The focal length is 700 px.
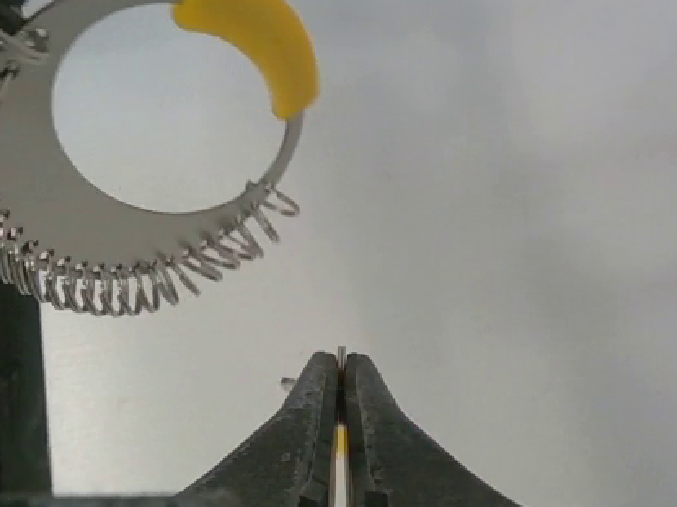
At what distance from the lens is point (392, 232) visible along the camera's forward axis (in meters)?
0.390

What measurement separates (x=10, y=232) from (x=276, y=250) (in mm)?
230

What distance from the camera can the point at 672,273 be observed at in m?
0.378

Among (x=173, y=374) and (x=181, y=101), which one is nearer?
(x=173, y=374)

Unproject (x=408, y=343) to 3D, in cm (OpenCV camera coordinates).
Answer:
(3.7, 4.8, 36.8)

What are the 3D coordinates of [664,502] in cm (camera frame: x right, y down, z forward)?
(16.2, 12.4, 33.7)

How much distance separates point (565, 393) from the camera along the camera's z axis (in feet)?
1.171

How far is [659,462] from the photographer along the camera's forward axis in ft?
1.128

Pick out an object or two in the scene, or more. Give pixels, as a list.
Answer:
- keyring [13,162]

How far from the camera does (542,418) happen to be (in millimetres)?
353

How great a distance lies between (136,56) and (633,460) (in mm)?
362

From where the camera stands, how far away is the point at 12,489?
1.144 feet

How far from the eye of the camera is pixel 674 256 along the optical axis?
1.253ft

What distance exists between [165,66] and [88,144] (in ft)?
0.217

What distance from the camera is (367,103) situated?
41.8cm

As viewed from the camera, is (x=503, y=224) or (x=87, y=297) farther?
(x=503, y=224)

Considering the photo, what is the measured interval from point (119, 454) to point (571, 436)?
22.9 centimetres

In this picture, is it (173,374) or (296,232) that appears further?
(296,232)
